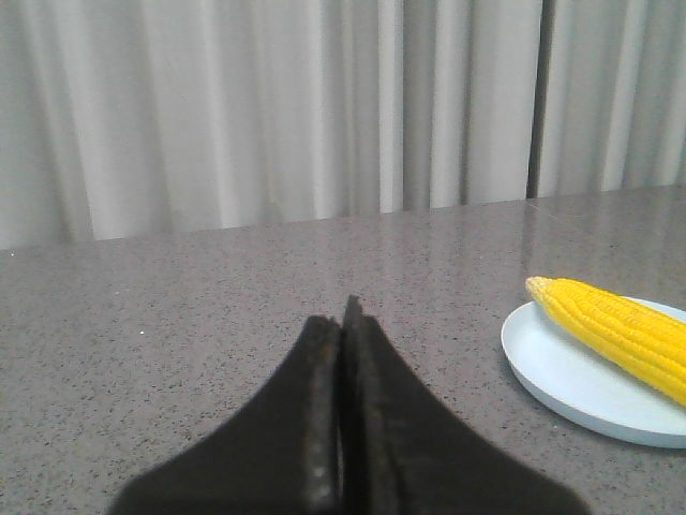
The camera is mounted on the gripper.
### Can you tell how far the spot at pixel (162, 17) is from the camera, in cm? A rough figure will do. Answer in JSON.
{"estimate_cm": 68}

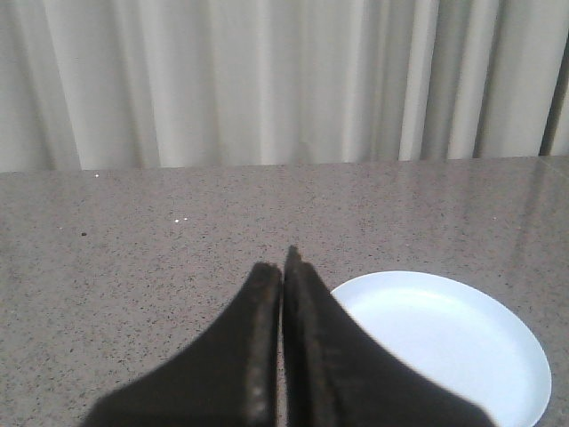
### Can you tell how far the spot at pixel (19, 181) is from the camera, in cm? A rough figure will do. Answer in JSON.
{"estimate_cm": 71}

